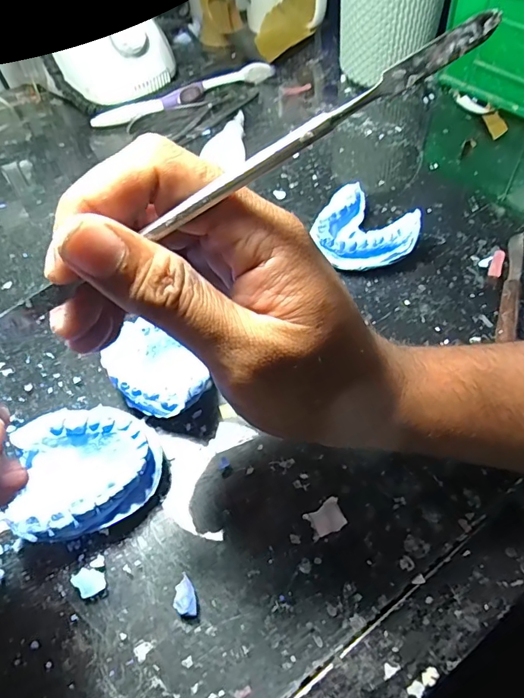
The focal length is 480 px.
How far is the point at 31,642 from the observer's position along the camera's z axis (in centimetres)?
21.4

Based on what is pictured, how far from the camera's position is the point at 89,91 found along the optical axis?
0.464 meters

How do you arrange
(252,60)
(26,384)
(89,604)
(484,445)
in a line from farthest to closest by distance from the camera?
(252,60)
(26,384)
(89,604)
(484,445)

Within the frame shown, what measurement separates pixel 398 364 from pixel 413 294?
147 millimetres

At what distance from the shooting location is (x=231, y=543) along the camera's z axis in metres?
0.233

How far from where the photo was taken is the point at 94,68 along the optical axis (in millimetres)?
462

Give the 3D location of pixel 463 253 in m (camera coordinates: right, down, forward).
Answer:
(0.144, -0.068, 0.334)

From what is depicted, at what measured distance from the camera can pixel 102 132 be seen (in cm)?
45.7

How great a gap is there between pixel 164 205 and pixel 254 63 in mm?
427

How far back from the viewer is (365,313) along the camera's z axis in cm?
31.0

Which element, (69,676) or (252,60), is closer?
(69,676)

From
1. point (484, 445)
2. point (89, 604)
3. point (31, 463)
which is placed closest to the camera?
point (484, 445)

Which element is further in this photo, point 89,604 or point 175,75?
point 175,75

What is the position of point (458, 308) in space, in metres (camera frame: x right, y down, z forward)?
(0.130, -0.027, 0.307)

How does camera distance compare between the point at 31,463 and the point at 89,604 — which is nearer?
the point at 89,604

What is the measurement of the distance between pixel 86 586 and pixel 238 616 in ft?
0.239

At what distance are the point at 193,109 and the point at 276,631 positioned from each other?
440 mm

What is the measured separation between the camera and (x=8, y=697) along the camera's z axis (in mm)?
203

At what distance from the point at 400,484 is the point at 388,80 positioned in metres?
0.186

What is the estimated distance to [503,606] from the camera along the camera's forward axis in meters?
0.208

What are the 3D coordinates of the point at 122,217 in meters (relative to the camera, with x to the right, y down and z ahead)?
(-0.041, -0.039, 0.144)

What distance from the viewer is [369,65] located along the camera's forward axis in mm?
447

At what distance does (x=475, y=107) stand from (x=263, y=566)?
0.437 meters
